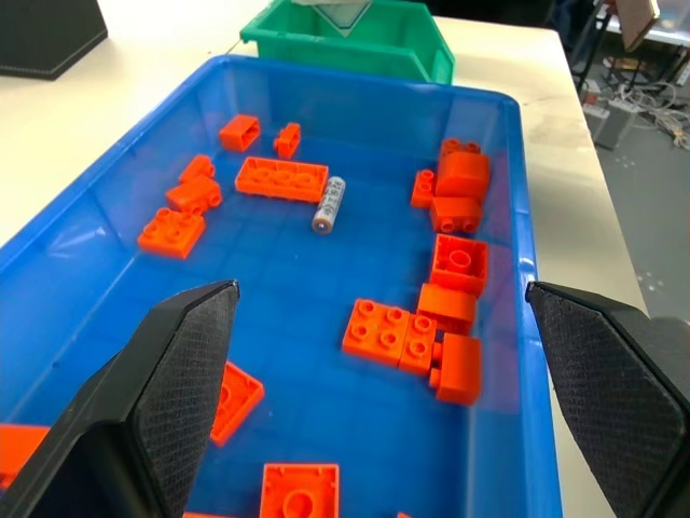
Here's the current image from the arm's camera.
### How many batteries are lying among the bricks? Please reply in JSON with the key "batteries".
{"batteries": 1}

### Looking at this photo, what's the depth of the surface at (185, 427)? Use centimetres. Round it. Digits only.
7

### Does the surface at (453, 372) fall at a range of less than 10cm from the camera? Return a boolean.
False

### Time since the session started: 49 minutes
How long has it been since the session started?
It has been 49 minutes since the session started.

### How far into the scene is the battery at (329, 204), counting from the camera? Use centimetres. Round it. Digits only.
27

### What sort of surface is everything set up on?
Everything is set up on a pale, cream-coloured tabletop.

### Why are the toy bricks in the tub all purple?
They're orange-red, not purple.

